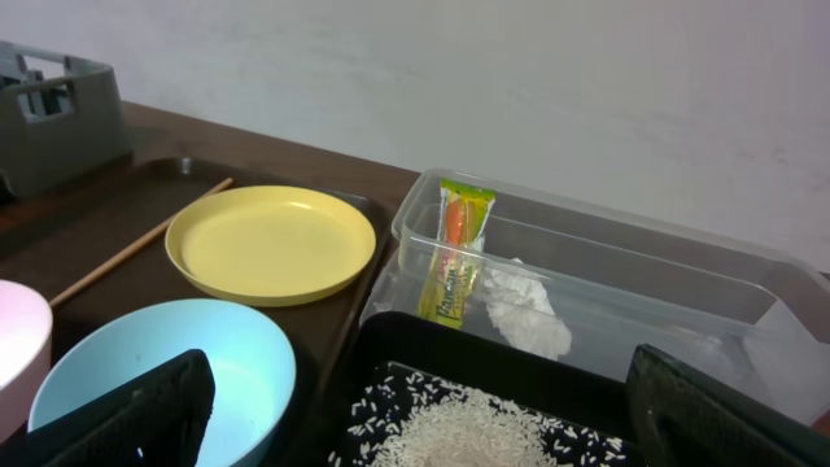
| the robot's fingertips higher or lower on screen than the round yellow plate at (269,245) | lower |
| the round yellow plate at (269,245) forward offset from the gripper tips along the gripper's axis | 11.3 in |
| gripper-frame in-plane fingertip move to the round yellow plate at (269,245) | 5.4 in left / 4.2 in down |
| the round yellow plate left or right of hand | left |
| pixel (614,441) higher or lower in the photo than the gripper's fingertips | lower |
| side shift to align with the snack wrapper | 1.8 in right |
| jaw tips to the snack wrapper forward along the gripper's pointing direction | 10.3 in |
